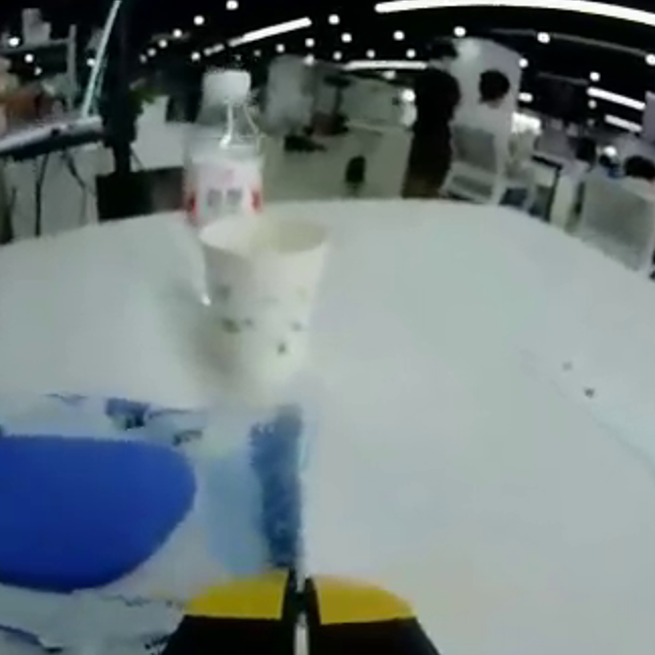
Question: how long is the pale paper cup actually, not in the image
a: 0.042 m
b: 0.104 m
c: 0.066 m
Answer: b: 0.104 m

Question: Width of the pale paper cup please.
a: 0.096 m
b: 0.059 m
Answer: b: 0.059 m

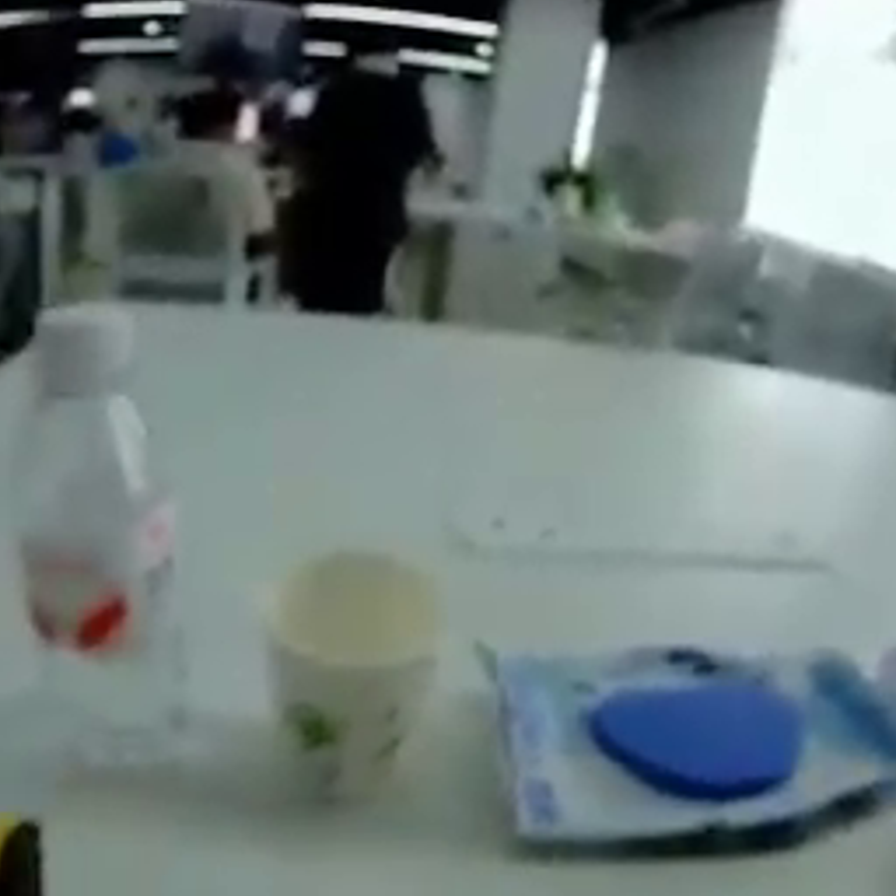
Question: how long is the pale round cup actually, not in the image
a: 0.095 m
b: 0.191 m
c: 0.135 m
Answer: a: 0.095 m

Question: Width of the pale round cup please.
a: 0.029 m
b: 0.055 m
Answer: b: 0.055 m

